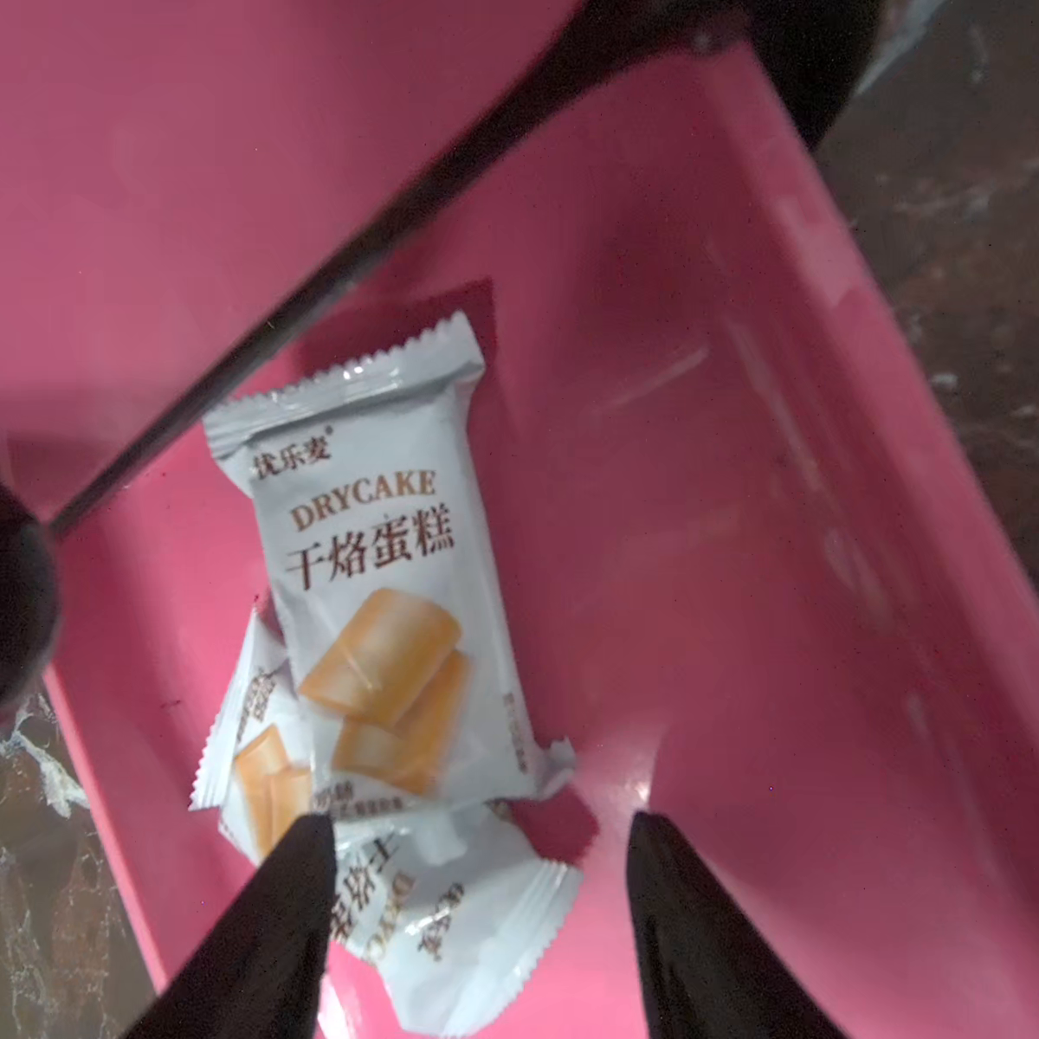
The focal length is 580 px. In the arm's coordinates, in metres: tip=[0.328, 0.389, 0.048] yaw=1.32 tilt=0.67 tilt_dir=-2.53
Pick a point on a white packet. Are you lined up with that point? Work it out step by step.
White packet: at (345, 452)
Going straight down, the gripper lands at: (541, 783)
Offset right in the picture ≈ -0.027 m
Offset up in the picture ≈ 0.059 m
Picture right, in the arm's axes = (cos(yaw), sin(yaw)) = (cos(1.32), sin(1.32)) = (0.248, 0.969)
Picture up, in the arm's axes = (-sin(yaw), cos(yaw)) = (-0.969, 0.248)
Move = offset right · picture right + offset up · picture up = -0.027 · (0.248, 0.969) + 0.059 · (-0.969, 0.248) = (-0.064, -0.012) m
Goal = tip + move = (0.328, 0.389) + (-0.064, -0.012) = (0.264, 0.377) m
Length of the move = √((-0.064)² + (-0.012)²) = 0.065 m
Lined up (within 0.02 m)? 0.065 ≥ 0.02, so no
